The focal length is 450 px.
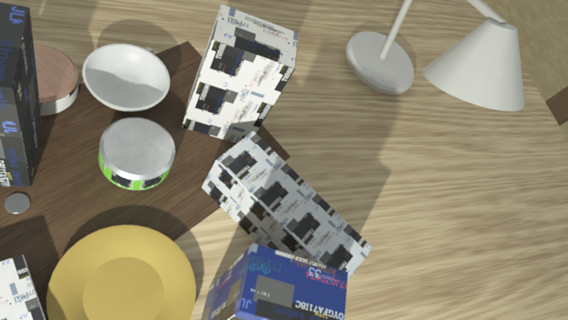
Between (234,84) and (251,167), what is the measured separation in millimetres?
98

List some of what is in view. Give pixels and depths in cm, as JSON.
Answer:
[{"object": "can", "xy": [135, 153], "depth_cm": 51.7}, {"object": "coin", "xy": [17, 203], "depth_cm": 47.4}, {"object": "box", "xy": [282, 207], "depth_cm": 51.0}]

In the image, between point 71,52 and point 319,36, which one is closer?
point 71,52

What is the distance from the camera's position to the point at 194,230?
1.757 ft

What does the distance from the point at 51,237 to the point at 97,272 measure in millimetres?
62

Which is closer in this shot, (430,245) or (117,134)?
(117,134)

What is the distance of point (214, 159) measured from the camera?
1.946 feet

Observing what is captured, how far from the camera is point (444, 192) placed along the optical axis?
72.7 cm

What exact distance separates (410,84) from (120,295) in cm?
59.1

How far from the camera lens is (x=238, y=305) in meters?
0.356

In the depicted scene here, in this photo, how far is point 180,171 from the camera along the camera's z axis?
0.566 meters

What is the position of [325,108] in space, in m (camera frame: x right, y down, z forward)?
(0.067, -0.083, 0.717)

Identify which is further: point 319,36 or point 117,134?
point 319,36

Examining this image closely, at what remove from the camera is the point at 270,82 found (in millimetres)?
509

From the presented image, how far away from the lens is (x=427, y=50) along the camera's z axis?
0.905 m

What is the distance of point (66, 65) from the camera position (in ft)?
1.763

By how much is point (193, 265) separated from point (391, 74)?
489 mm

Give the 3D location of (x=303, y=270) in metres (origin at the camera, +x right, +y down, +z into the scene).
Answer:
(0.017, 0.095, 0.385)
